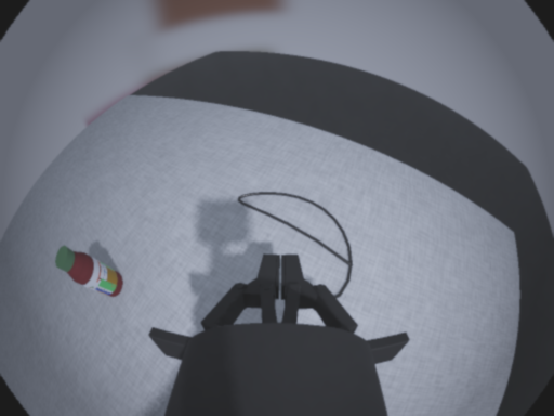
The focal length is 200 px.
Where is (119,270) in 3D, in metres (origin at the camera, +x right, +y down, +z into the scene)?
(-0.250, 0.099, 0.240)

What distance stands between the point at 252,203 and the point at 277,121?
0.233 meters

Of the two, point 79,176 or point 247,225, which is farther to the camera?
point 79,176

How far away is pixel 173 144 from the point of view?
402mm

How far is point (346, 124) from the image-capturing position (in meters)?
1.969

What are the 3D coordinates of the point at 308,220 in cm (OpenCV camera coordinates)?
(4.7, 1.8, 29.1)

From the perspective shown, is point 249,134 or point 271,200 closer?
point 271,200

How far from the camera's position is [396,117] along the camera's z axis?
7.065 feet

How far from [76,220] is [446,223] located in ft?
2.520

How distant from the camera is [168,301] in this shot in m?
0.221

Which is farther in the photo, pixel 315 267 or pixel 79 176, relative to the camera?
pixel 79 176

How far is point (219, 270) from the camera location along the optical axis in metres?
0.249

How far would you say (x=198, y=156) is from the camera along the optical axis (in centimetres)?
37.3

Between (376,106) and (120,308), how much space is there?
3.028 m

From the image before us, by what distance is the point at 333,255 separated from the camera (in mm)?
258

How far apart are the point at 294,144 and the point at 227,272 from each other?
0.893 feet

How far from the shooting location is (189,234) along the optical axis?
278 mm
